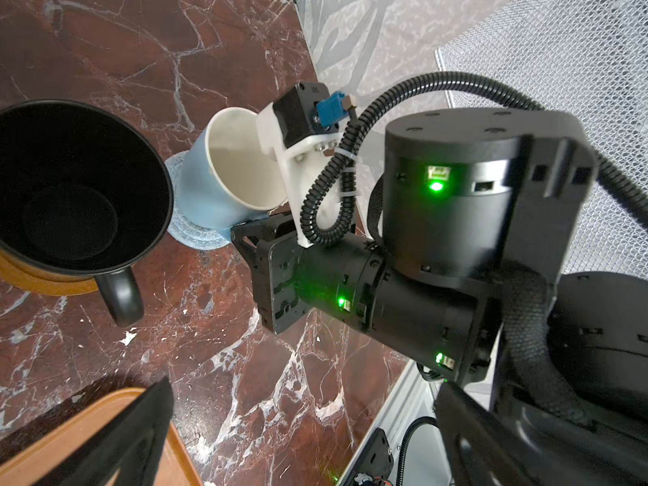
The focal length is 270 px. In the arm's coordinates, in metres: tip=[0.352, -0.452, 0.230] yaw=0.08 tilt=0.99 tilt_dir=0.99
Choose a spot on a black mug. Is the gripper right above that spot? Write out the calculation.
Black mug: at (62, 185)
Where the gripper would land: (136, 352)
Gap right in the picture ≈ -0.071 m
Gap up in the picture ≈ 0.122 m
Picture right, in the arm's axes = (cos(yaw), sin(yaw)) = (cos(0.08), sin(0.08)) = (0.997, 0.080)
Picture up, in the arm's axes = (-sin(yaw), cos(yaw)) = (-0.080, 0.997)
Move = gap right · picture right + gap up · picture up = -0.071 · (0.997, 0.080) + 0.122 · (-0.080, 0.997) = (-0.081, 0.116) m
New position = tip + move = (0.352, -0.452) + (-0.081, 0.116) = (0.271, -0.336) m
Distance to move = √((-0.081)² + 0.116²) = 0.141 m
Lined up (within 0.02 m)? 0.141 ≥ 0.02, so no
